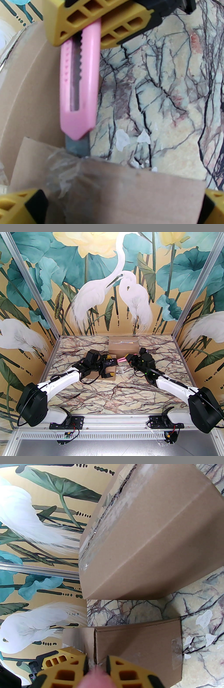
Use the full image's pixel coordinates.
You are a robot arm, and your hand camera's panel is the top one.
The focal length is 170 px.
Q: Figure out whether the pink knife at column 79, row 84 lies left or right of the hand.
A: left
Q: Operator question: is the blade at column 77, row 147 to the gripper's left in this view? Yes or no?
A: yes
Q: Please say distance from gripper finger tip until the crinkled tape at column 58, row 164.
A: 3.6 centimeters
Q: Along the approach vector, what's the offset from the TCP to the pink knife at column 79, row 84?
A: 3.2 centimeters
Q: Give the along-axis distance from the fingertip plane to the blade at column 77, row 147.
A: 2.0 centimeters
